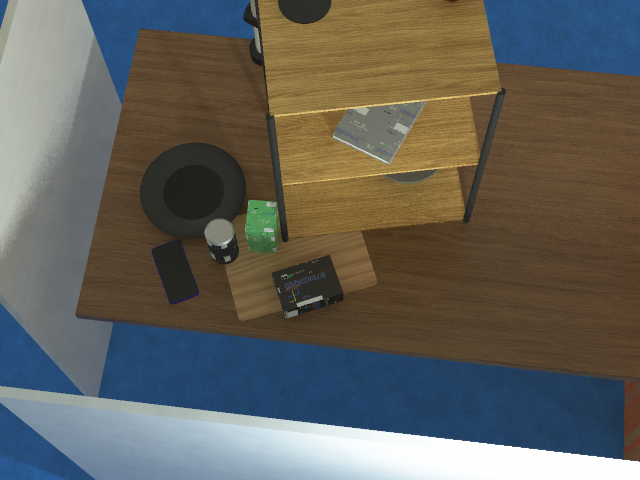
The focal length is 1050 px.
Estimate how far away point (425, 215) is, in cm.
243.9
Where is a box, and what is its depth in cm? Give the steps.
Location: (307, 286)
Edges: (278, 295), (337, 277)
Span in the image = sqrt((337 - 278)^2 + (295 - 277)^2) = 62 px
Physical span ≈ 13.8 cm
Depth = focal length * physical span / span in the image = 1050 * 13.8 / 62 = 233.7 cm
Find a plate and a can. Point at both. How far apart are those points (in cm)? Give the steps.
Plate: at (192, 189), depth ≈ 247.8 cm
Can: at (222, 241), depth ≈ 229.7 cm
Difference across the image ≈ 15.1 cm
Depth difference = 247.8 - 229.7 = 18.1 cm
Total distance = sqrt(difference across the image^2 + depth difference^2) = sqrt(15.1^2 + 18.1^2) = 23.6 cm
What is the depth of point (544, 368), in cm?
230.4
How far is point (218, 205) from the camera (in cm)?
246.0
